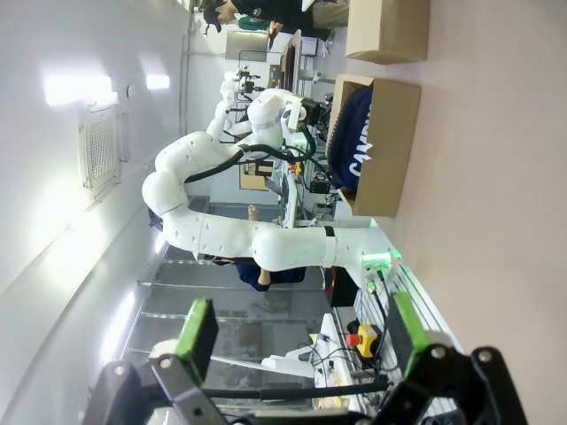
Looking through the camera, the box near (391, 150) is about 0.5 m away.
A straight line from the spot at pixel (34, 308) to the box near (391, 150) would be 2.3 m long.
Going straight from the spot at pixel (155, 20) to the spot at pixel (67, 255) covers 3.1 m.
